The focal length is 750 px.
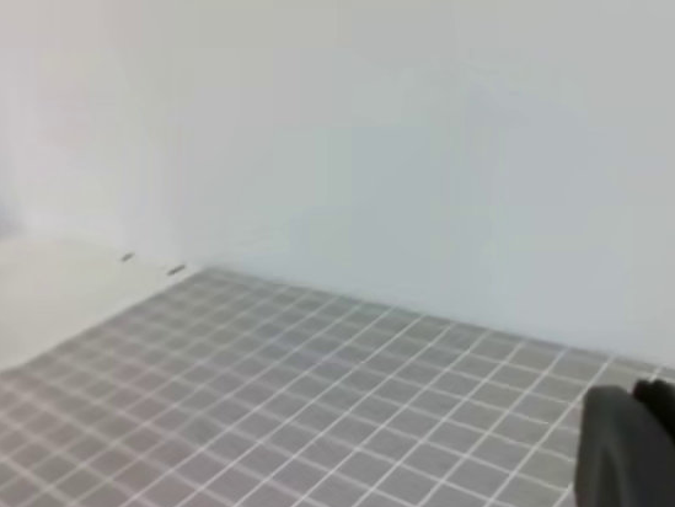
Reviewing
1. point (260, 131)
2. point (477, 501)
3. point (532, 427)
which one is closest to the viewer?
point (477, 501)

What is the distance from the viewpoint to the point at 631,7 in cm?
49.2

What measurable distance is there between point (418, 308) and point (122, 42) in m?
0.401

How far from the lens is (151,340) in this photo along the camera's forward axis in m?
0.696

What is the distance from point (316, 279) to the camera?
759 mm

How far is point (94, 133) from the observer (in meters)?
0.864

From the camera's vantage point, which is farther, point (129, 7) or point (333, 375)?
point (129, 7)

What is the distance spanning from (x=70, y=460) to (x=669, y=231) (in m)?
0.462

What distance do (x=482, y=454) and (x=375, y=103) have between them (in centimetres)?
30.1

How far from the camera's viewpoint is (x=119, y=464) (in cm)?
53.1

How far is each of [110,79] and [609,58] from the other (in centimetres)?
51.9

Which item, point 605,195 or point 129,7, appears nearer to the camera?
point 605,195

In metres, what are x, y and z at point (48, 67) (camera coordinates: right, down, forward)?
(-0.324, -0.208, 0.856)

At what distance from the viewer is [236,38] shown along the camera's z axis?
68.7 centimetres

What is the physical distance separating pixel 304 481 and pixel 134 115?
48.2 cm

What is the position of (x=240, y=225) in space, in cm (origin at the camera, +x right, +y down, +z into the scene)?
(-10.3, -2.9, 79.1)

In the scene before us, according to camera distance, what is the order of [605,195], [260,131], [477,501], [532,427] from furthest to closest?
[260,131], [605,195], [532,427], [477,501]

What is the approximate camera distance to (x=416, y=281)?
2.246 feet

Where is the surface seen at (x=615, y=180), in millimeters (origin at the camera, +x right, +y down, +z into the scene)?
(200, -52, 544)

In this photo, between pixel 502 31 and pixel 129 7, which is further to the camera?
pixel 129 7

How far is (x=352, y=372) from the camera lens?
598 millimetres

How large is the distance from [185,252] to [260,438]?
374 millimetres

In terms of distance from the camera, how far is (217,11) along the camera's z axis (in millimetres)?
686
